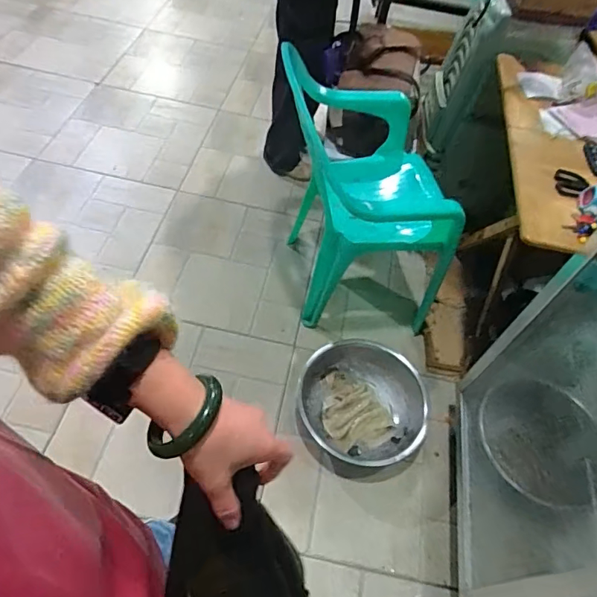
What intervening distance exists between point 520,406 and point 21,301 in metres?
1.455

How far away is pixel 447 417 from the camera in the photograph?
1.511m

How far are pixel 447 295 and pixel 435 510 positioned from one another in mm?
782

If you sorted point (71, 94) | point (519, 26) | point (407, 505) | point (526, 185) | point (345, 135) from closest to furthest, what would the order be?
point (526, 185)
point (407, 505)
point (519, 26)
point (345, 135)
point (71, 94)

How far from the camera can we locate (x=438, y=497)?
1340mm

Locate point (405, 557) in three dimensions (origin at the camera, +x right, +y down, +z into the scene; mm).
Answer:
(281, 682, 1253)

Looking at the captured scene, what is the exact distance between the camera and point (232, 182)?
203.7 centimetres

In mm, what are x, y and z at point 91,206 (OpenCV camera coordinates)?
(-809, -360, 1867)

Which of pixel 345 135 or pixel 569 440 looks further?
pixel 345 135

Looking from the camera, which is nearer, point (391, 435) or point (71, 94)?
point (391, 435)

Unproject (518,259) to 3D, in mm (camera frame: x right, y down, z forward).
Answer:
(765, -136, 1659)

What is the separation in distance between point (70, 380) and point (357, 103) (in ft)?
4.602

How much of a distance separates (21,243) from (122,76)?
2532mm

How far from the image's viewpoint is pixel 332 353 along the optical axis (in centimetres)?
151.1

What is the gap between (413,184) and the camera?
1.585 m

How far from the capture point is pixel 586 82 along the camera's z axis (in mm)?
1233

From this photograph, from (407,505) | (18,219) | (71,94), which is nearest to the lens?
(18,219)

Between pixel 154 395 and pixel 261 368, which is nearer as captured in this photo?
pixel 154 395

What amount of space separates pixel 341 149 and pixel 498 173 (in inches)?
23.66

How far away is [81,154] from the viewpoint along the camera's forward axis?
200.6 cm

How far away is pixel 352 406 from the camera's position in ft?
4.745

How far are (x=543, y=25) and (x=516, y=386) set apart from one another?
3.597 ft

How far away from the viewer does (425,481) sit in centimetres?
136.0
